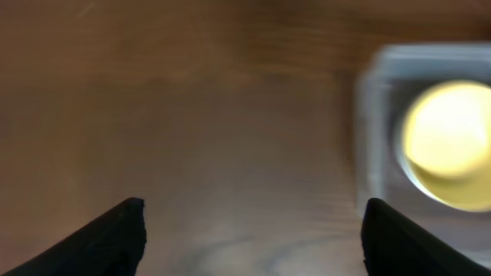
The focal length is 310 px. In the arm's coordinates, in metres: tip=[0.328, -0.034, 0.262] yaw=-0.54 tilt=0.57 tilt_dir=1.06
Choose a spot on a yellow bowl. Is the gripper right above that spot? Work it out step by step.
Yellow bowl: at (465, 143)
Going straight down, the gripper lands at: (252, 160)
Offset right in the picture: about 0.234 m
Offset up in the picture: about 0.020 m
Picture right, in the arm's axes = (cos(yaw), sin(yaw)) = (cos(-0.54), sin(-0.54)) = (0.858, -0.514)
Picture up, in the arm's axes = (-sin(yaw), cos(yaw)) = (0.514, 0.858)
Move = offset right * picture right + offset up * picture up = 0.234 * (0.858, -0.514) + 0.020 * (0.514, 0.858) = (0.211, -0.103) m
Target = tip + move = (0.328, -0.034) + (0.211, -0.103) = (0.539, -0.137) m
Distance to move = sqrt(0.211^2 + (-0.103)^2) = 0.235 m
Lined up (within 0.02 m)? 0.235 >= 0.02, so no
